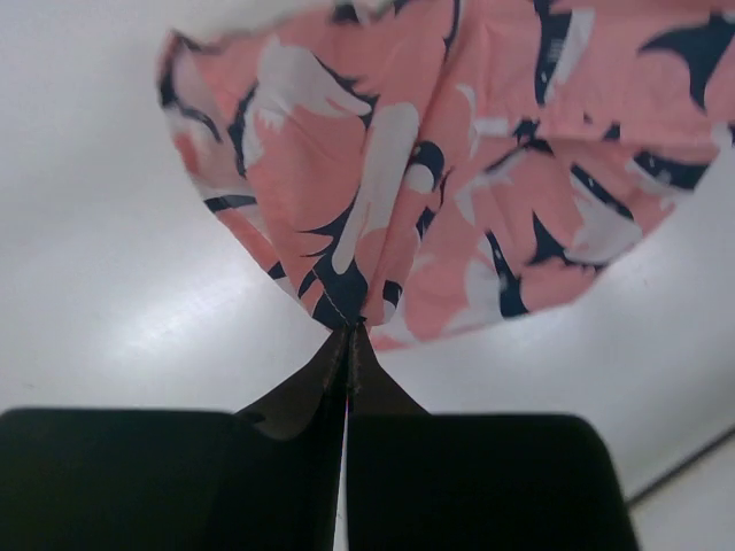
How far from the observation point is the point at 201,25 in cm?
36.1

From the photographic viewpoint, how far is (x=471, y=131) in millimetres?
259

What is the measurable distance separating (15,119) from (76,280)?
0.428 feet

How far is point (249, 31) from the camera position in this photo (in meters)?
0.366

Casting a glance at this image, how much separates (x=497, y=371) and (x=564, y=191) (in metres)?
0.176

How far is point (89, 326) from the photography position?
1.209ft

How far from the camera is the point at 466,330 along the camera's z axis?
0.406m

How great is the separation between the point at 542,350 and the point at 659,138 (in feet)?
0.773

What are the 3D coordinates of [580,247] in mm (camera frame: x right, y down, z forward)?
(182, -28, 384)

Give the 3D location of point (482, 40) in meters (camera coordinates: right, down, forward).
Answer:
(0.062, -0.129, 0.241)

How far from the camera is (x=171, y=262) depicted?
1.227 feet

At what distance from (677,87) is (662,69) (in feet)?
0.044

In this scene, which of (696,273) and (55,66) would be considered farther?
(696,273)

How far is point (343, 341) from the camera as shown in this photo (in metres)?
0.124

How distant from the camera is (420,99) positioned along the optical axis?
0.801ft

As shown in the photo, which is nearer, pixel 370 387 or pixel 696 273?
pixel 370 387

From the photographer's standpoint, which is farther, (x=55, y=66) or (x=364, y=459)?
(x=55, y=66)
